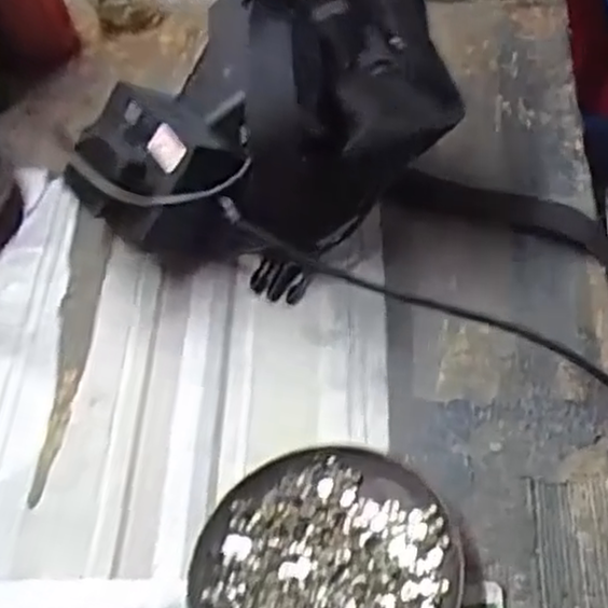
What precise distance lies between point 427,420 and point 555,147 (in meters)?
0.221

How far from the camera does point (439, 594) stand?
1.148ft

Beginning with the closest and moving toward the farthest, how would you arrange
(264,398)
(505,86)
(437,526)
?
(437,526)
(264,398)
(505,86)

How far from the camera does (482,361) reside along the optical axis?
0.429m

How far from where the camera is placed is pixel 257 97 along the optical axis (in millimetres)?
420

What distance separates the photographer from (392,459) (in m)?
0.389

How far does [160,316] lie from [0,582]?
145 millimetres

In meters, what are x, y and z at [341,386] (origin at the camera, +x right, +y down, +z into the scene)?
(0.022, 0.044, 0.427)

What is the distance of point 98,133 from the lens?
458 mm

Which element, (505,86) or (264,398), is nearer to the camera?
(264,398)

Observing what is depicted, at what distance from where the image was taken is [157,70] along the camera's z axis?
0.573 meters

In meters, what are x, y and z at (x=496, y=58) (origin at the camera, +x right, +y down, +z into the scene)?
(0.138, -0.177, 0.546)

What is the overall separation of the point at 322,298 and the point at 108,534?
6.29 inches

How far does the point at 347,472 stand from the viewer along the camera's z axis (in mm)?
392

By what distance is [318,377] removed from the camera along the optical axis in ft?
1.420

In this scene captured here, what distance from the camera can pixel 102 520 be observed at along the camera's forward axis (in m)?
0.406

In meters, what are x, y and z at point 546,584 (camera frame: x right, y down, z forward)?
(0.113, 0.131, 0.358)

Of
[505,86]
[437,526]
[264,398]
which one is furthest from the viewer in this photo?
[505,86]

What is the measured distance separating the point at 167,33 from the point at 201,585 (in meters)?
0.402

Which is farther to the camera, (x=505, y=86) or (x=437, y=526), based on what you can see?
(x=505, y=86)

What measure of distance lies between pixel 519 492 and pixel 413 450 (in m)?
0.057

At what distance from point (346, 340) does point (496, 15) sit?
30.7cm
